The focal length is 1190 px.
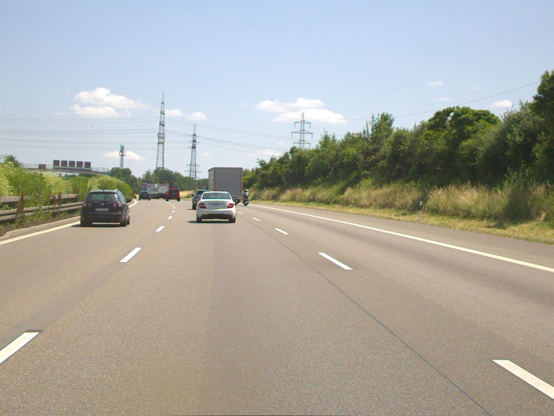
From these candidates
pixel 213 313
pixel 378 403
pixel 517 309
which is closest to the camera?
pixel 378 403

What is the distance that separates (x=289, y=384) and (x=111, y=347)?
8.68 ft

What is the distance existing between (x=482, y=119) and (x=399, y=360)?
2588 inches

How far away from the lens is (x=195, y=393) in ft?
29.1

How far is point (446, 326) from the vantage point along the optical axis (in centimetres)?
1349

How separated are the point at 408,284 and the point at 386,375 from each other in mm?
9525

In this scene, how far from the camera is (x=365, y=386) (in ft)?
30.5

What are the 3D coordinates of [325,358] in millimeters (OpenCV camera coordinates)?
(447, 1366, 10862)

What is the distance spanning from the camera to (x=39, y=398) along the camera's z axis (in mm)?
8578

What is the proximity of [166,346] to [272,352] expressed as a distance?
104cm

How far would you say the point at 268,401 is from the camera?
27.9 ft

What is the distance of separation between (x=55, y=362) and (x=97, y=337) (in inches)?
69.1

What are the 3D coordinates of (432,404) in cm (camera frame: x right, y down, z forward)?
(112, 141, 862)

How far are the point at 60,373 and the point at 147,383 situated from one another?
0.94 m

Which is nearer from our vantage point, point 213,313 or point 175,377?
point 175,377

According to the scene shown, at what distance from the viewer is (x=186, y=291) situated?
1768 centimetres

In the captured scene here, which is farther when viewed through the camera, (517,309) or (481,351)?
(517,309)

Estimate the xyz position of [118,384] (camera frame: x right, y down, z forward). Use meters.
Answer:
(-1.24, 1.37, 9.31)

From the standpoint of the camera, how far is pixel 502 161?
67.1 meters

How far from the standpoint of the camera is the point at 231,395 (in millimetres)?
8769

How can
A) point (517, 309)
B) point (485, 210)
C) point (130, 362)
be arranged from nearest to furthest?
point (130, 362) < point (517, 309) < point (485, 210)

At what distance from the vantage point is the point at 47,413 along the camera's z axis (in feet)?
26.0

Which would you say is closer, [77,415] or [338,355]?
[77,415]
